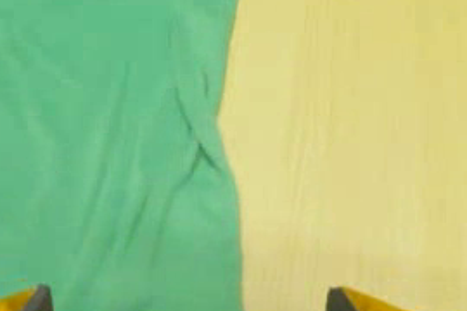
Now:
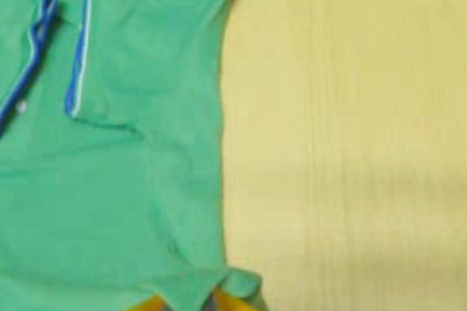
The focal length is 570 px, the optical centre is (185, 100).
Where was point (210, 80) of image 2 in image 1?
out of view
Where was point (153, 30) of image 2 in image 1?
out of view
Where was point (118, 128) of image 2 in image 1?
out of view
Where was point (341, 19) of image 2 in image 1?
out of view
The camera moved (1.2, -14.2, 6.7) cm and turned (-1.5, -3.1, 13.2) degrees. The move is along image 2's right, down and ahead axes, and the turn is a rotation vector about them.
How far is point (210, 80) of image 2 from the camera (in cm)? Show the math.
Same point in image 1: out of view, so can't triangulate
Estimated depth ≈ 37.0 cm
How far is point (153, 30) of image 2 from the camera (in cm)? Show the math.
Same point in image 1: out of view, so can't triangulate
Estimated depth ≈ 41.0 cm
